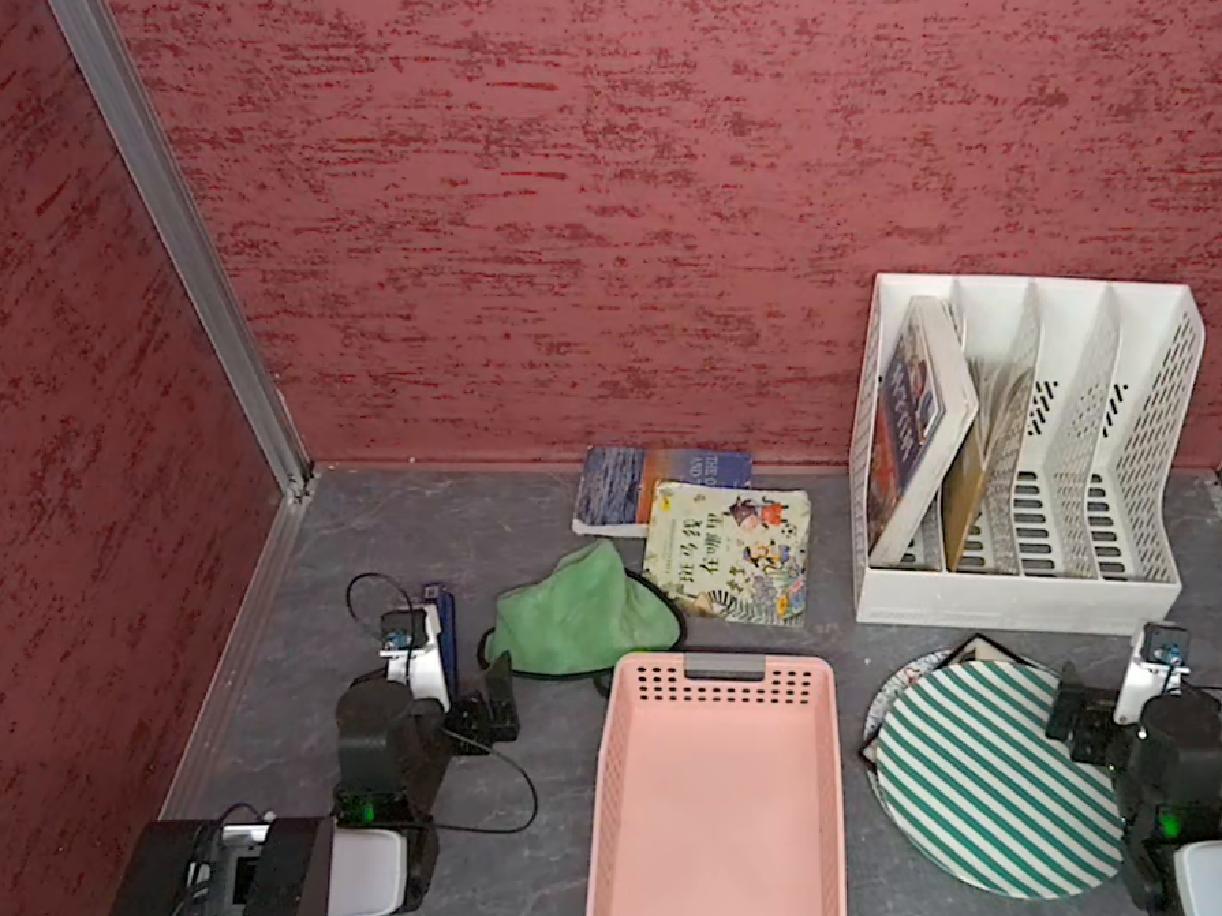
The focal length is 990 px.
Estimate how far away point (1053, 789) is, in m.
0.934
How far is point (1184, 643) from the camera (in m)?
0.809
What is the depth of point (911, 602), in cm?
105.8
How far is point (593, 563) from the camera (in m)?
1.059
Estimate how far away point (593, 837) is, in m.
0.842
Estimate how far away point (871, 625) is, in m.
1.085
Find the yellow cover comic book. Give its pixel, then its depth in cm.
(986, 460), 92.2 cm
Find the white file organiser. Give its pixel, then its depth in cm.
(1021, 453), 105.2 cm
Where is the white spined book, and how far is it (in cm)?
(929, 408), 95.5 cm
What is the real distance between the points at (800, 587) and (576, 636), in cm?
25.7
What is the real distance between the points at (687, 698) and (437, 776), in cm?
27.8
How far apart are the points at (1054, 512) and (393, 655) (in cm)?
77.9
